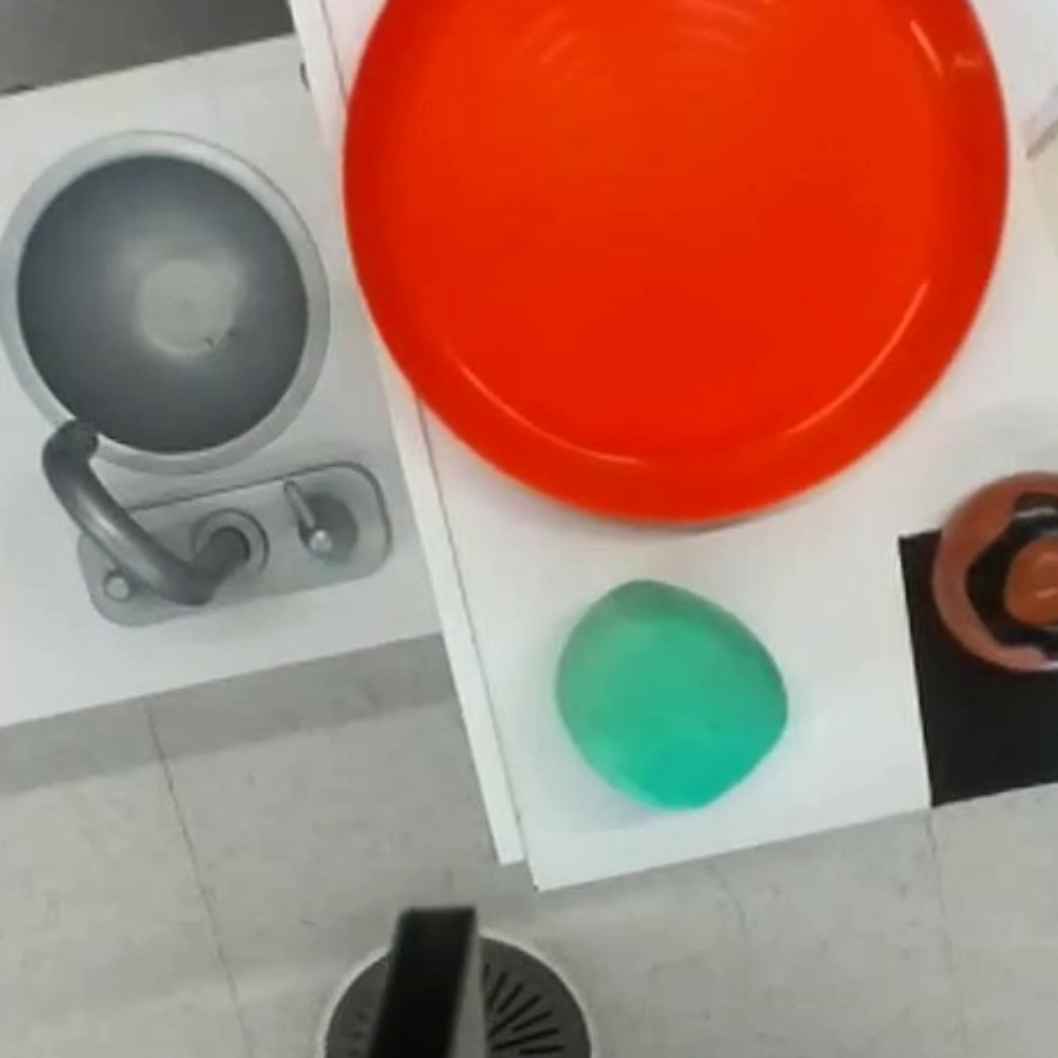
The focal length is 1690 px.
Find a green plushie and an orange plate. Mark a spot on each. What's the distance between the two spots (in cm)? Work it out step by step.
Green plushie: pixel (671, 687), depth ≈ 46.8 cm
Orange plate: pixel (671, 132), depth ≈ 47.5 cm
Gap across the image ≈ 15.6 cm
Depth gap = 47.5 - 46.8 = 0.7 cm
Total distance = sqrt(gap across the image^2 + depth gap^2) = sqrt(15.6^2 + 0.7^2) = 15.6 cm
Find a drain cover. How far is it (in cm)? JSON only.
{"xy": [537, 1029], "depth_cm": 141.0}
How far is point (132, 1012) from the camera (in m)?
1.411
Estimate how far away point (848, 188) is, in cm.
47.9
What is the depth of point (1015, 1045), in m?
1.481
